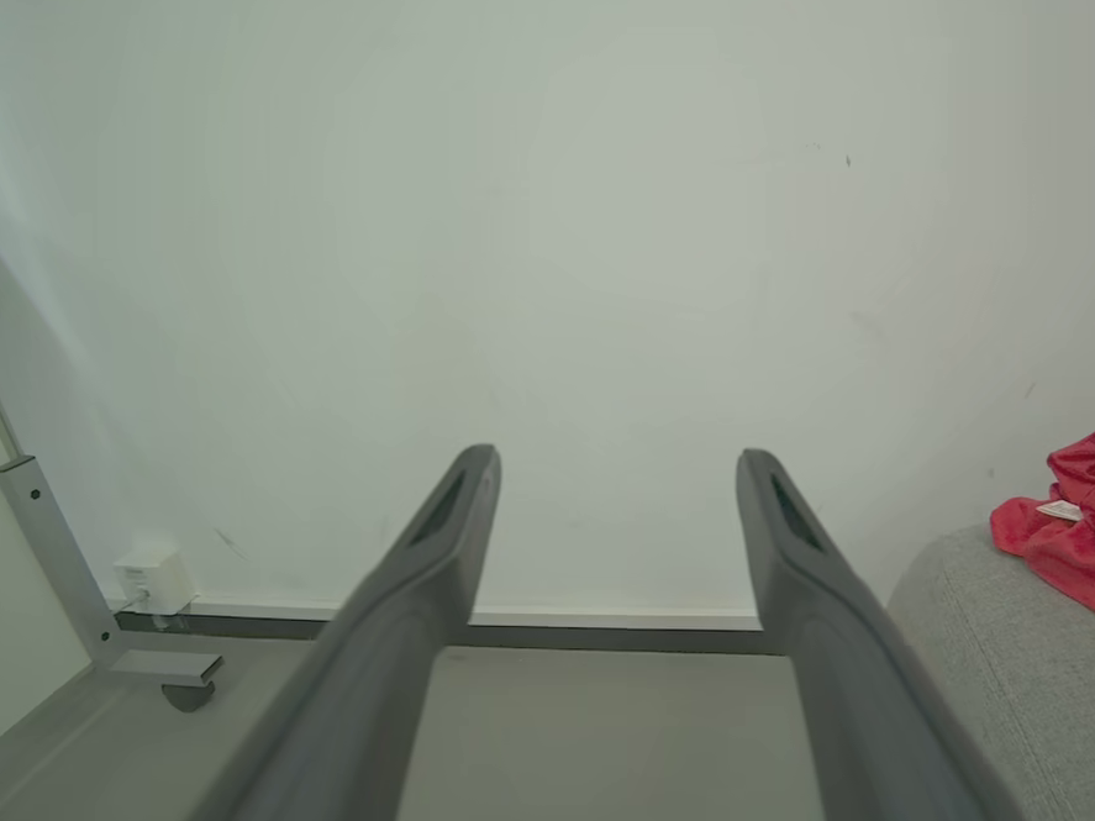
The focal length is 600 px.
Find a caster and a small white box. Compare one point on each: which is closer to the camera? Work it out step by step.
Caster: at (185, 698), depth: about 80.6 cm
Small white box: at (158, 587), depth: about 88.8 cm
Comparison: 80.6 < 88.8
Answer: caster
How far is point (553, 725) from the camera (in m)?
0.735
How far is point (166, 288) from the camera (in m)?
0.747
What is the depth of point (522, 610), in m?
0.836
